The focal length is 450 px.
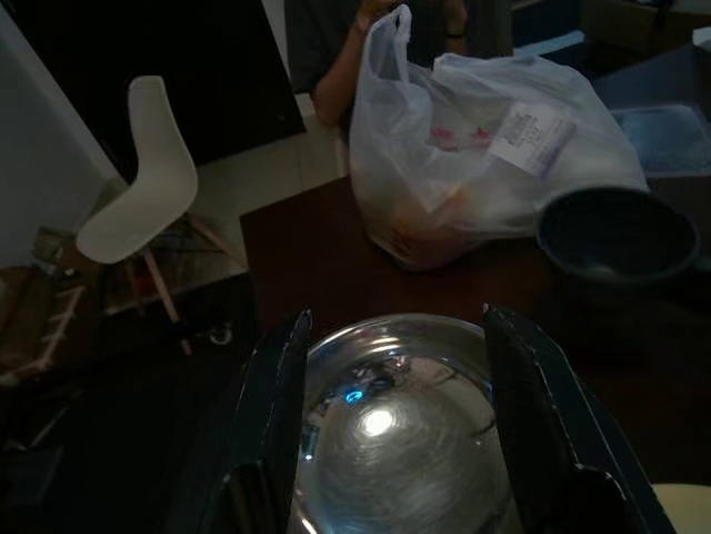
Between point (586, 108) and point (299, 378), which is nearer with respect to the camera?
point (299, 378)

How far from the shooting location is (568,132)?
381mm

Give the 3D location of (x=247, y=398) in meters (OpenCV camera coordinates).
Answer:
(-0.019, 0.022, 0.075)

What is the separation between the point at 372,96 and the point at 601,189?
7.80 inches

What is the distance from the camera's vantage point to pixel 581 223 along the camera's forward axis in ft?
1.07

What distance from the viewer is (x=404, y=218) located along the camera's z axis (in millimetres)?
389

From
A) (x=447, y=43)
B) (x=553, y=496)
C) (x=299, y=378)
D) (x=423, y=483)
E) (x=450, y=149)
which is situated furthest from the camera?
(x=447, y=43)

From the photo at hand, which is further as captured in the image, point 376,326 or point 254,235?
point 254,235

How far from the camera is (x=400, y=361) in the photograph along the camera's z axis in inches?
11.09

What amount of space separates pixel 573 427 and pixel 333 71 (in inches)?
34.61

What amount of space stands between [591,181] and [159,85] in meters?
1.04

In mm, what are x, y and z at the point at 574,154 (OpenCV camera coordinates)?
(187, -99, 395)

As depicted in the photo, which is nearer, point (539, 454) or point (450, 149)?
point (539, 454)

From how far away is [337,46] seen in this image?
0.86 meters

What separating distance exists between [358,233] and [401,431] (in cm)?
26.6

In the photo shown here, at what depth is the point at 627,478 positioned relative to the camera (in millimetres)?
62

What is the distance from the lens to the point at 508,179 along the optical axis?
0.39 m

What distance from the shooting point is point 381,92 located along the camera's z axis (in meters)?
0.39

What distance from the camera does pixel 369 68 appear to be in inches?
15.40

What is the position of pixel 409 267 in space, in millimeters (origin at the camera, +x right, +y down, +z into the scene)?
(45, 0, 421)

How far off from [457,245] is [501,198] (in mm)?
55

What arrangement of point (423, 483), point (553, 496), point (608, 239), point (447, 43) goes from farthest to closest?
point (447, 43), point (608, 239), point (423, 483), point (553, 496)

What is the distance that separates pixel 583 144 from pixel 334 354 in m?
0.29
